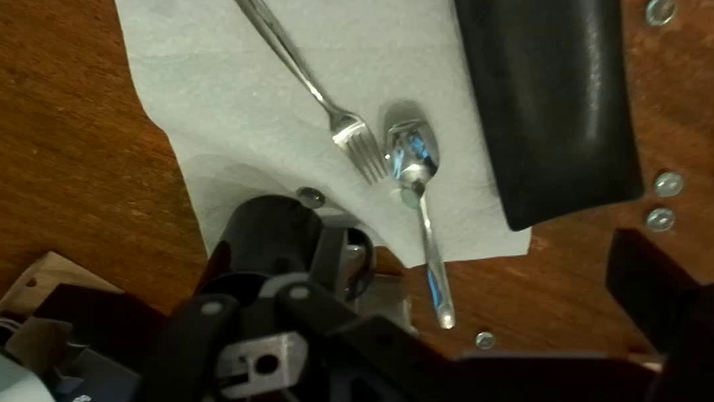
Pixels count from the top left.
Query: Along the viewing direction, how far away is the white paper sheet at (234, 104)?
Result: 346 millimeters
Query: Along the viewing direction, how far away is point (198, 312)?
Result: 107 millimeters
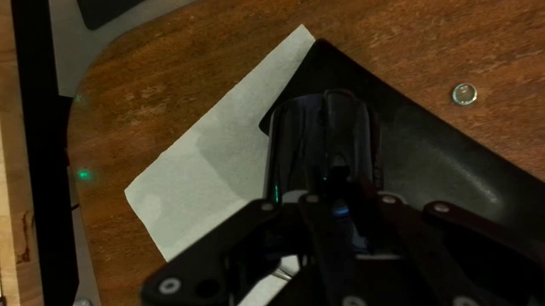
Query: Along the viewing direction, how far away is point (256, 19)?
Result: 328 millimeters
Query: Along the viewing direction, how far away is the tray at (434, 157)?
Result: 267 millimeters
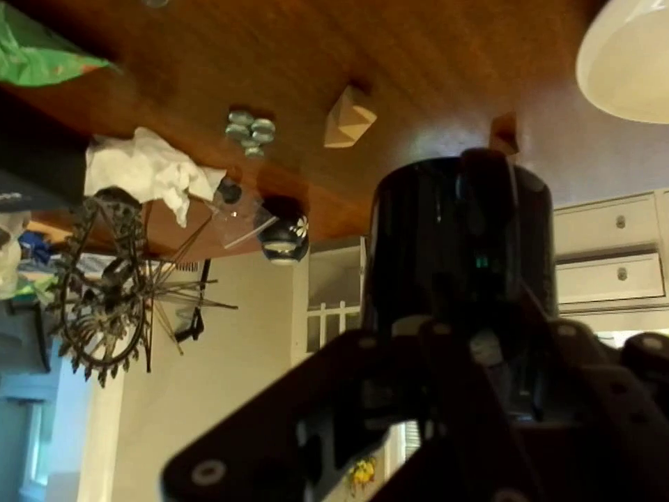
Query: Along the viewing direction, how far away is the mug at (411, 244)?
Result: 159 millimeters
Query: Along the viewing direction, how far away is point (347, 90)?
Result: 390 millimeters
